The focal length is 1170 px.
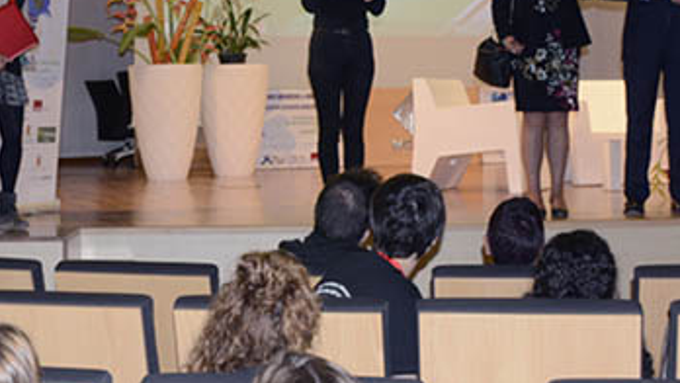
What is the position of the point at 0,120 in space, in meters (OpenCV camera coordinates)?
(-1.34, -0.28, 4.50)

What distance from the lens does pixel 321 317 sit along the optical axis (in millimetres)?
2143

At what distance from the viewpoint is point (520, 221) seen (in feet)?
10.7

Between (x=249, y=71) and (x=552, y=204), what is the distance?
2.68m

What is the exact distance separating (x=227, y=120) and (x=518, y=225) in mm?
4124

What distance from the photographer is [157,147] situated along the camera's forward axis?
696 centimetres

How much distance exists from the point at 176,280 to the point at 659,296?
117cm

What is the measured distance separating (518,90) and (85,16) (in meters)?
6.40

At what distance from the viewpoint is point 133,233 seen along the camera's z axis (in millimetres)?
4546

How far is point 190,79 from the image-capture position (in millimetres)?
6827

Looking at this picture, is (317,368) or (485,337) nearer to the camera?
(317,368)

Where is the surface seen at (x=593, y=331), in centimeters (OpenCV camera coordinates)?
(42, 23, 204)

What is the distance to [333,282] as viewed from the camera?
104 inches

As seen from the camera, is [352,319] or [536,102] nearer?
[352,319]

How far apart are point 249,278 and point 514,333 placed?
1.51 feet

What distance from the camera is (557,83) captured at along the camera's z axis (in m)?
4.87

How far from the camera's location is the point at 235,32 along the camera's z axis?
7466 millimetres

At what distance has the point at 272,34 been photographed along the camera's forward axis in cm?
991

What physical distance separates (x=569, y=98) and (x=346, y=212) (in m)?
2.33

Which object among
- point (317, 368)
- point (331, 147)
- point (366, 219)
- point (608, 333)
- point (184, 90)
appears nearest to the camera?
point (317, 368)

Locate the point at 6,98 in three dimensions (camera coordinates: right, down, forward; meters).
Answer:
(-1.30, -0.36, 4.44)

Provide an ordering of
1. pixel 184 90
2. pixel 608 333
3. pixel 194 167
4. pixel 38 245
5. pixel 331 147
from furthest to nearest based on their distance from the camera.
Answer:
pixel 194 167 > pixel 184 90 > pixel 331 147 > pixel 38 245 > pixel 608 333

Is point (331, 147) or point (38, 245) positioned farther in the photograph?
point (331, 147)
